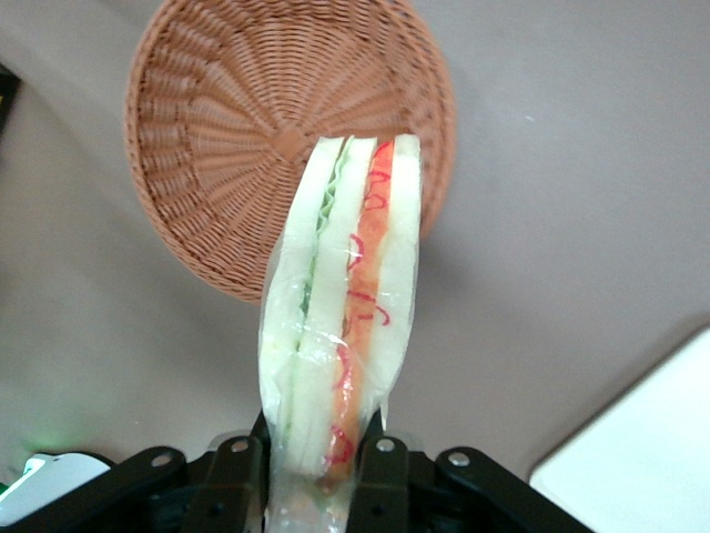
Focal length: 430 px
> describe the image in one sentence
A black gripper holds a plastic-wrapped sandwich with green and orange filling near a round wicker basket on a grey surface, with a white object at the lower right.
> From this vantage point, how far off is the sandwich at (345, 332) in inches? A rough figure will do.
That's 5 inches.
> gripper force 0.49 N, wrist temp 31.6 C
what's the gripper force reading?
0.49 N
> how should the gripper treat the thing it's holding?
gently, it's soft and squashes easily
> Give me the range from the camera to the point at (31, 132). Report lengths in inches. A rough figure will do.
I'd estimate 18 inches.
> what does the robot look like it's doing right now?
It seems to be holding a wrapped item over a round woven container, either placing it there or having just picked it up.
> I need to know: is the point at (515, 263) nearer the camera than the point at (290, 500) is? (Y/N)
N
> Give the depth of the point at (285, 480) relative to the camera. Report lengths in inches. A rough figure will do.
Looks like 5 inches.
